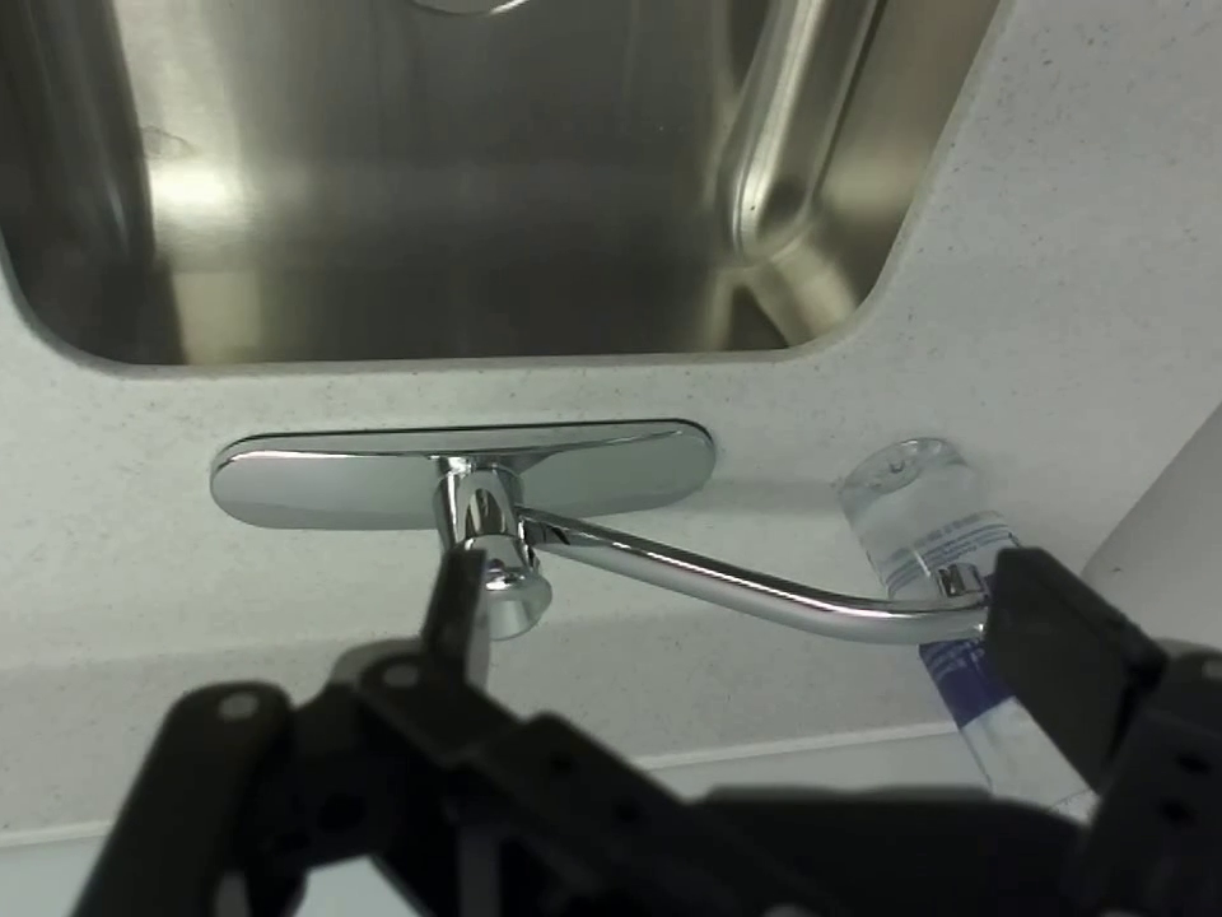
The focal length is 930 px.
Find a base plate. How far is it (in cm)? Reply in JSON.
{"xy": [309, 479], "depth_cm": 45.8}
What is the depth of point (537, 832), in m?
0.085
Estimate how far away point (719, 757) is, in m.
0.547
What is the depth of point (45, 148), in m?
0.443
